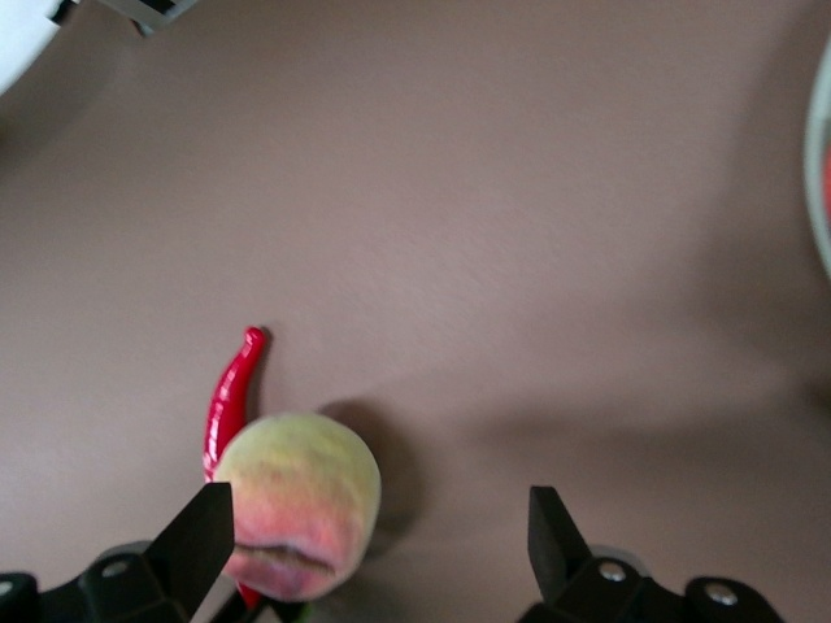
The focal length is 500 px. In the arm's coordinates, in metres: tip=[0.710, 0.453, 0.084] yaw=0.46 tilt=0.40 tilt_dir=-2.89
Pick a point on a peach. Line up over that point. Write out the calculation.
Peach: at (295, 506)
Where the gripper would land: (463, 431)
Offset right in the image ≈ -0.053 m
Offset up in the image ≈ -0.021 m
Image right, in the arm's axes = (cos(yaw), sin(yaw)) = (cos(0.46), sin(0.46)) = (0.896, 0.444)
Image up, in the arm's axes = (-sin(yaw), cos(yaw)) = (-0.444, 0.896)
Move = offset right × image right + offset up × image up = -0.053 × (0.896, 0.444) + (-0.021) × (-0.444, 0.896) = (-0.038, -0.042) m
Goal = tip + move = (0.710, 0.453) + (-0.038, -0.042) = (0.672, 0.411) m
Distance to move = √((-0.038)² + (-0.042)²) = 0.057 m
Lined up to begin with (within 0.02 m)? 0.057 ≥ 0.02, so no
